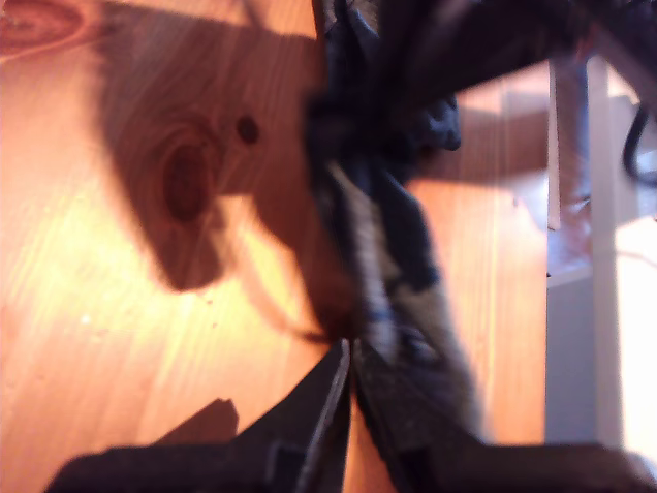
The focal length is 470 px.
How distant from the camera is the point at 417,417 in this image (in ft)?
0.284

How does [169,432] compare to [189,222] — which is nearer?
[169,432]

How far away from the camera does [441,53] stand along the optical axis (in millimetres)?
160

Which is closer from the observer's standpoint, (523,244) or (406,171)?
(406,171)

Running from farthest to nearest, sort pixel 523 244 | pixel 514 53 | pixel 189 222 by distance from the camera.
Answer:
pixel 523 244, pixel 189 222, pixel 514 53

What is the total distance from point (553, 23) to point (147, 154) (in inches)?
5.97

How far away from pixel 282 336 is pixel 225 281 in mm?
34

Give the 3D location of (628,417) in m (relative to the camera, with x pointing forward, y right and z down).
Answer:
(0.319, 0.208, 0.119)

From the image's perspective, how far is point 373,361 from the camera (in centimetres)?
11.3

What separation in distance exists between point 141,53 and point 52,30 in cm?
3.2

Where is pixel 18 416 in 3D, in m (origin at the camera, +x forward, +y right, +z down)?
(0.150, -0.099, 0.054)

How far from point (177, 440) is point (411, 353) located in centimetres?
10.5

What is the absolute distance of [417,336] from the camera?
218mm

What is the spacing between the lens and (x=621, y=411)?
31.7 centimetres

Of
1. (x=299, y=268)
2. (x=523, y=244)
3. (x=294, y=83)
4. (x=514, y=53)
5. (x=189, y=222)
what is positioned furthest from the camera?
(x=523, y=244)

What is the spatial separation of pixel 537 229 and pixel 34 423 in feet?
0.984

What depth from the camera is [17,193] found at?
0.165 m

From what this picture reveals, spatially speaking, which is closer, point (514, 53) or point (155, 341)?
point (514, 53)

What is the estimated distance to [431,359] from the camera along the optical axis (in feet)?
0.716

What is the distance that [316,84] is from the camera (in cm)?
24.8

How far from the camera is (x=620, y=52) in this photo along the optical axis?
133 millimetres

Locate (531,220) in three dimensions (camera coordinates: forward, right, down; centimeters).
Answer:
(31.9, 13.9, -1.8)

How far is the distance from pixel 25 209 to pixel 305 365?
0.401 ft
